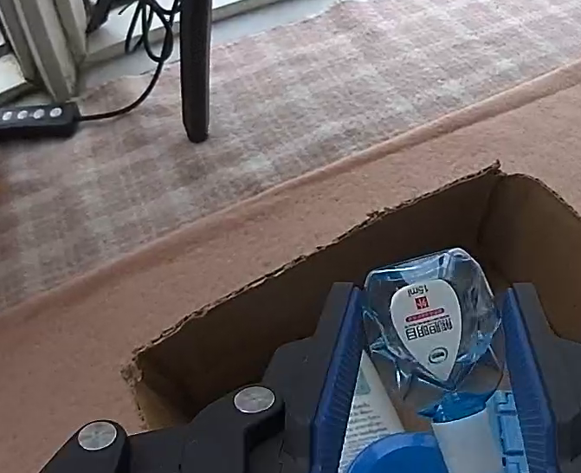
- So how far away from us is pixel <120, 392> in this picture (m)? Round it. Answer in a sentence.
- The distance from the camera to pixel <120, 392> is 0.23 m.
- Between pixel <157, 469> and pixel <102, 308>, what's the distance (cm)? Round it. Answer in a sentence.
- Measured point to point, pixel <157, 469> and pixel <102, 308> are 18 cm apart.
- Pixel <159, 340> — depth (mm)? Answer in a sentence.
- The camera sees pixel <159, 340> at a depth of 168 mm.
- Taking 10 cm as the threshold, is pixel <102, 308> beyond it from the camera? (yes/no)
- Yes.
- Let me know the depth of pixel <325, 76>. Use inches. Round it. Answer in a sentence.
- The depth of pixel <325, 76> is 13 in.
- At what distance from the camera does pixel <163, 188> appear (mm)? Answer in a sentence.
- Looking through the camera, pixel <163, 188> is about 291 mm away.
